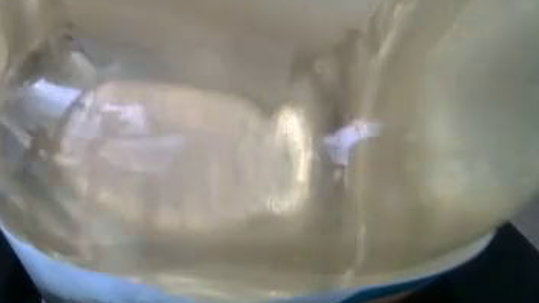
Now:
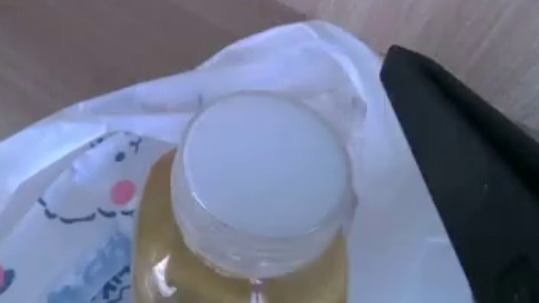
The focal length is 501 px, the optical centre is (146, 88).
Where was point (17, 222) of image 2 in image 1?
out of view
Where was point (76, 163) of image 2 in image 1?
out of view
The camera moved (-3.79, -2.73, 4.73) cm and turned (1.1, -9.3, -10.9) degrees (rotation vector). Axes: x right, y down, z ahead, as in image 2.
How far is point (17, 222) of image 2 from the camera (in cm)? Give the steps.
Match in image 1: out of view, so can't triangulate
Estimated depth ≈ 21.9 cm
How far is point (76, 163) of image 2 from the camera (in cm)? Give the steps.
Match in image 1: out of view, so can't triangulate
Estimated depth ≈ 22.5 cm
